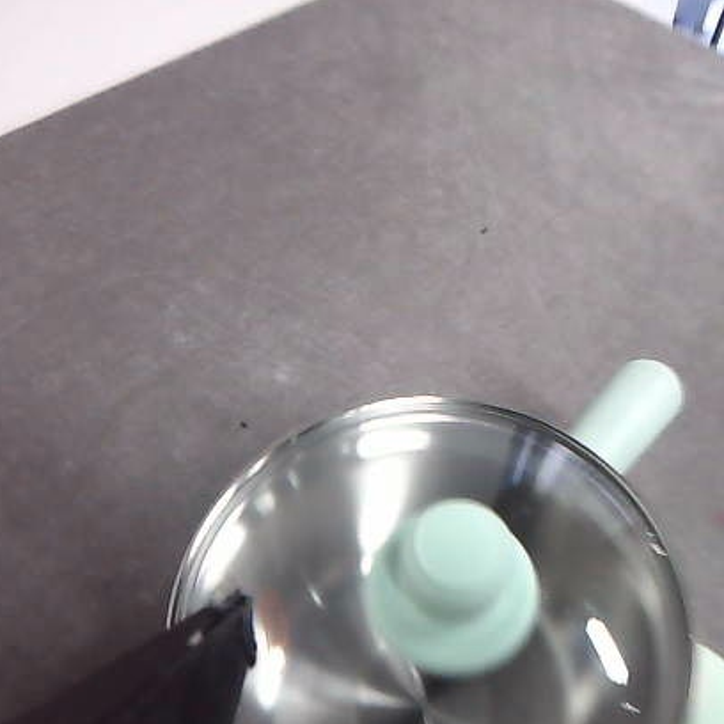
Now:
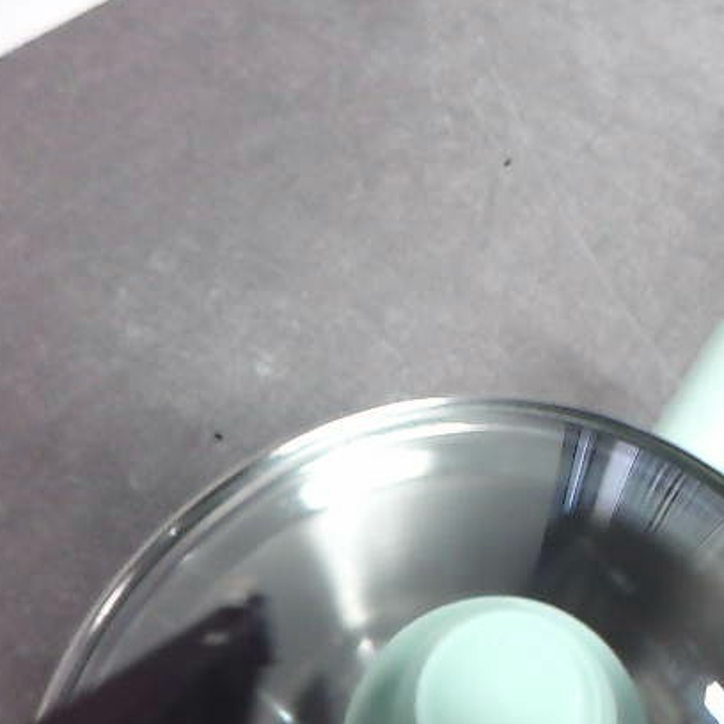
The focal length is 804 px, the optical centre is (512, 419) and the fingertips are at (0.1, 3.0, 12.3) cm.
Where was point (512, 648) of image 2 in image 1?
[466, 518]
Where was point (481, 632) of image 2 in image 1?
[450, 510]
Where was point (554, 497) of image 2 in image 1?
[504, 474]
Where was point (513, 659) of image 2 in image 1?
[466, 523]
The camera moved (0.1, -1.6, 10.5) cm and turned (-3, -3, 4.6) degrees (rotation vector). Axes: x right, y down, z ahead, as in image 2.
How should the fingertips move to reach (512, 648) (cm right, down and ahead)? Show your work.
Match in image 1: (466, 518)
Lens distortion: small
Corrected for the turn = (466, 518) rotated by (3, 3, -4.6) degrees = (515, 477)
Disparity in y = 477 − 648 = -171 px
Pixels from centre = 477 − 419 = 58 px
Depth = (focal length × move down − pixels from centre × move ahead) / disparity = (804 × (-1.6) − 58 × 10.5) / (-171) = (-1286.4 − 609) / (-171) = -1895.4 / (-171) = 11.1 cm
Right of the camera = (x − centre x) × depth / focal length = (512 − 512) × 11.1 / 804 = 0.0 cm
Down from the camera = (y − centre y) × depth / focal length = (648 − 419) × 11.1 / 804 = 3.2 cm
Offset = (right, down, depth) − fingertips = (0.0, 3.2, 11.1) − (0.1, 3.0, 12.3) = (-0.1, 0.2, -1.2) cm
Between the fingers? yes
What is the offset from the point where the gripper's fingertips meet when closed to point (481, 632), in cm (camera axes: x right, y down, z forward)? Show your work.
Match in image 1: (450, 510)
Lens distortion: small
Corrected for the turn = (450, 510) rotated by (3, 3, -4.6) degrees = (498, 470)
Disparity in y = 470 − 632 = -162 px
Pixels from centre = 470 − 419 = 51 px
Depth = (focal length × move down − pixels from centre × move ahead) / disparity = (804 × (-1.6) − 51 × 10.5) / (-162) = (-1286.4 − 535.5) / (-162) = -1821.9 / (-162) = 11.2 cm
Right of the camera = (x − centre x) × depth / focal length = (481 − 512) × 11.2 / 804 = -0.4 cm
Down from the camera = (y − centre y) × depth / focal length = (632 − 419) × 11.2 / 804 = 3.0 cm
Offset = (right, down, depth) − fingertips = (-0.4, 3.0, 11.2) − (0.1, 3.0, 12.3) = (-0.5, 0.0, -1.1) cm
Between the fingers? yes
